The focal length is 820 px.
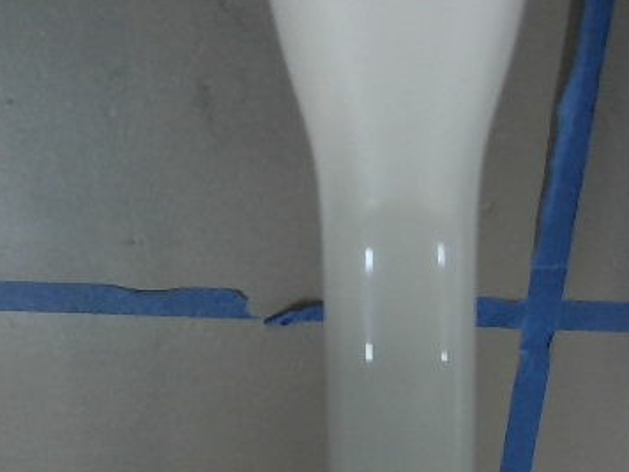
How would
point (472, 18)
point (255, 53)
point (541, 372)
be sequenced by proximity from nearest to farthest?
1. point (472, 18)
2. point (255, 53)
3. point (541, 372)

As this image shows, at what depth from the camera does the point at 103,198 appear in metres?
0.222

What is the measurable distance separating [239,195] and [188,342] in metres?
0.050

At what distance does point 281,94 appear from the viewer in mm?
207

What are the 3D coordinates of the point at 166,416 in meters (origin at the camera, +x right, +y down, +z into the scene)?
(-0.046, 0.056, 0.254)

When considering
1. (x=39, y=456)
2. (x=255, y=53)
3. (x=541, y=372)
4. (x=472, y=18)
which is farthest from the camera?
(x=39, y=456)

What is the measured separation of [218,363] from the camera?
24.4 cm

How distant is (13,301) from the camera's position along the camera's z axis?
0.238 metres

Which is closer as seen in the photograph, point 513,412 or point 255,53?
point 255,53

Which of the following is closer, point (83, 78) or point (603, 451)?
point (83, 78)

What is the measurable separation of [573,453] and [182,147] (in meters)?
0.150

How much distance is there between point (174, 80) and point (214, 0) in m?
0.022

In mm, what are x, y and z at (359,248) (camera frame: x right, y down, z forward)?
(7, 2, 129)

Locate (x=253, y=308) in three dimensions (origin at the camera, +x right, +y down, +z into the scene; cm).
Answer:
(-1.7, 2.1, 23.5)

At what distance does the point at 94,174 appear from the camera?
21.9 centimetres

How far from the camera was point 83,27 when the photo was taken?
0.665 feet

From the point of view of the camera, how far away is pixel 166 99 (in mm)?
209

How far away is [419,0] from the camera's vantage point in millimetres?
121

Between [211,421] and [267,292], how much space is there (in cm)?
5.1

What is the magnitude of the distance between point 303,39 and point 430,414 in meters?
0.063

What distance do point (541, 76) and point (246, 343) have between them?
110 mm

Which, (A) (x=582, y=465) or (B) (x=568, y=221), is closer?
(B) (x=568, y=221)

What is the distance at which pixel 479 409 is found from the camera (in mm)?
245
